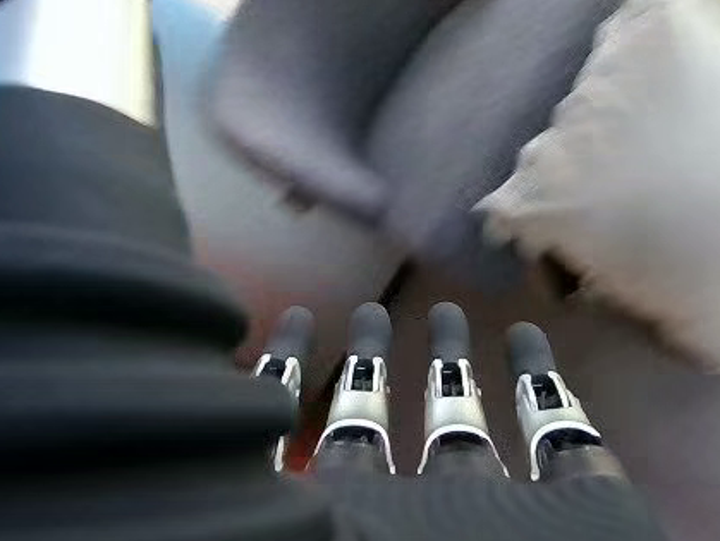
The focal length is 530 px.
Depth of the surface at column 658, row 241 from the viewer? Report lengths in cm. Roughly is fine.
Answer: 64cm
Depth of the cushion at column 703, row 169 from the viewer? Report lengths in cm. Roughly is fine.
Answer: 60cm
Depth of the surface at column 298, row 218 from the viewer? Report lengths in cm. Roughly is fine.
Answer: 143cm
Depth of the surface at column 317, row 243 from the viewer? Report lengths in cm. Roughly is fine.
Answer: 147cm
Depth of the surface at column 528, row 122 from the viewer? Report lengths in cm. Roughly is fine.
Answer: 72cm
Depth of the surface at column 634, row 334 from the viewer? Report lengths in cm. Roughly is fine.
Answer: 84cm
